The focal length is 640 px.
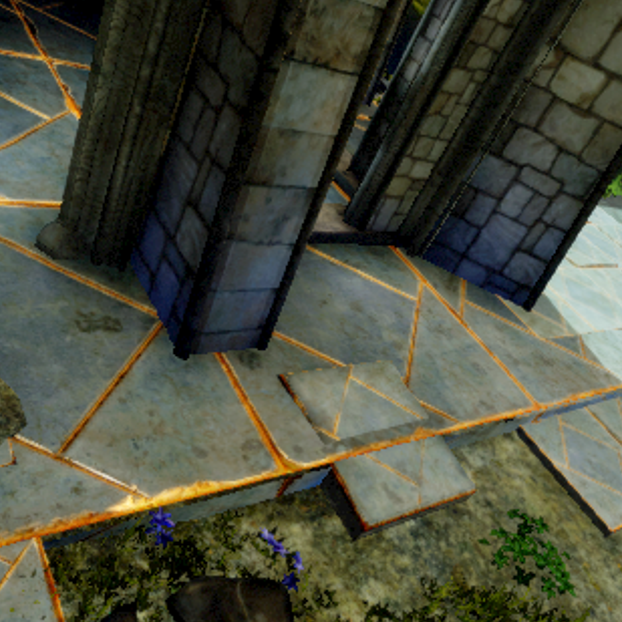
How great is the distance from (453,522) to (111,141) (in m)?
3.43

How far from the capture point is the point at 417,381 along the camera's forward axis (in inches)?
203

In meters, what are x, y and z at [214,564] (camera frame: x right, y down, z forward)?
(-0.53, 1.38, 3.46)

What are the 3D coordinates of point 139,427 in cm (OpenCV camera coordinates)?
(-99, 68, 368)

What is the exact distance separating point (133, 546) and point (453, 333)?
144 inches

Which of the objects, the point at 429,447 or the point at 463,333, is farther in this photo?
the point at 463,333

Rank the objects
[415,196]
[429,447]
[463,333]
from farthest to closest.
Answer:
[415,196] → [463,333] → [429,447]

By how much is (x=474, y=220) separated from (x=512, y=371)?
1641 millimetres

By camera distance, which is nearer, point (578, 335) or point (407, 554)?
point (407, 554)

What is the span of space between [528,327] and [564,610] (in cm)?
325

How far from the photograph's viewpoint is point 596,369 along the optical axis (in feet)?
21.7

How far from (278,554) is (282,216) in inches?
79.5

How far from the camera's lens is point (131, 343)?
13.7 ft

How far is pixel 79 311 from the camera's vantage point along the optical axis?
4.20 metres

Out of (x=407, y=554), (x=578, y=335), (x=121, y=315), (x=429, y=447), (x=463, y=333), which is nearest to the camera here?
(x=407, y=554)

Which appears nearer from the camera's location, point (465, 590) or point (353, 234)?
point (465, 590)

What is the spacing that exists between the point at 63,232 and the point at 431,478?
3.07 m

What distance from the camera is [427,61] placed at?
5581 millimetres

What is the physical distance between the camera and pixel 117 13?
12.0 feet

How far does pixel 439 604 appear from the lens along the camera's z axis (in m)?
3.88

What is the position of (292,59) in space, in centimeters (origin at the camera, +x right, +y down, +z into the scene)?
(-10, -132, 340)

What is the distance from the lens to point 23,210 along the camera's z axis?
4763 millimetres

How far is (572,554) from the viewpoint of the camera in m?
4.70
